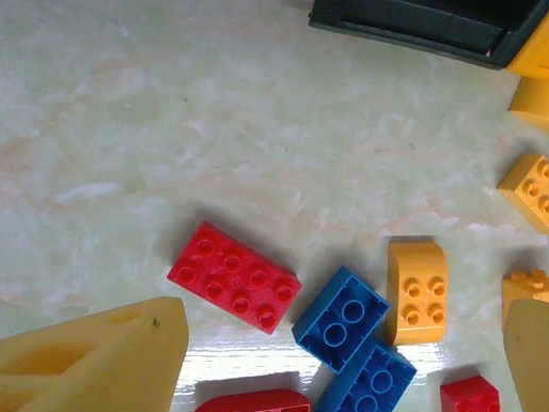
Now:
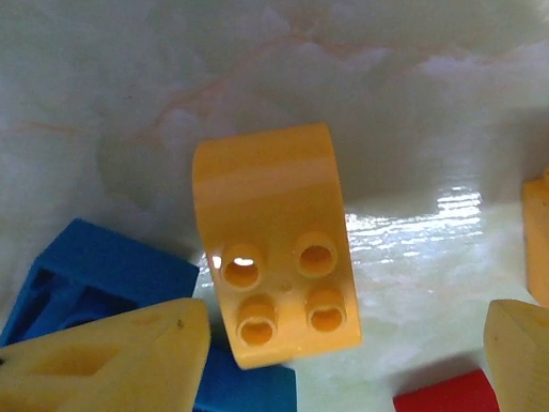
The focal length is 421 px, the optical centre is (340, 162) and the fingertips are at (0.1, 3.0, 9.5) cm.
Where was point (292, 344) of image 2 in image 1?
[423, 326]
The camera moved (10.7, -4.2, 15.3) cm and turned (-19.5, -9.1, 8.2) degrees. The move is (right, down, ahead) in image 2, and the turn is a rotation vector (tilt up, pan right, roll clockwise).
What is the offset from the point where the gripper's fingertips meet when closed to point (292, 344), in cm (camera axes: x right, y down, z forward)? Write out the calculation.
Same point in image 1: (423, 326)
Lens distortion: small
Corrected for the turn = (423, 326) rotated by (19.5, 9.1, -8.2) degrees = (500, 161)
Parallax in x = 500 - 292 = 208 px
Pixels from centre = 500 - 340 = 160 px
Depth = (focal length × move right - pixels from centre × move ahead) / parallax = (421 × 10.7 - 160 × 15.3) / 208 = (4504.7 - 2448) / 208 = 2056.7 / 208 = 9.9 cm
Right of the camera = (x - centre x) × depth / focal length = (292 - 340) × 9.9 / 421 = -1.1 cm
Down from the camera = (y - centre y) × depth / focal length = (344 - 162) × 9.9 / 421 = 4.3 cm
Offset = (right, down, depth) - fingertips = (-1.1, 4.3, 9.9) - (0.1, 3.0, 9.5) = (-1.2, 1.3, 0.4) cm
Would closing now pinch that exact spot? maybe
